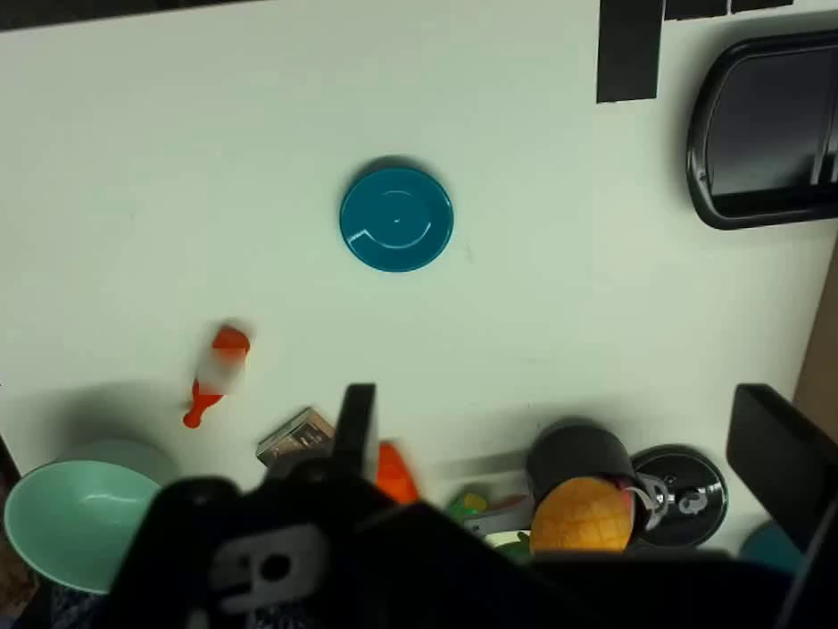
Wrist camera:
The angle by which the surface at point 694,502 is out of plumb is 83°.
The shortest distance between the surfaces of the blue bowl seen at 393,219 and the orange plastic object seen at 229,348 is 136 mm.
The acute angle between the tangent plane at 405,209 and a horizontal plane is 1°.
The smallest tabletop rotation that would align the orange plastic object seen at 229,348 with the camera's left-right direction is 58°.
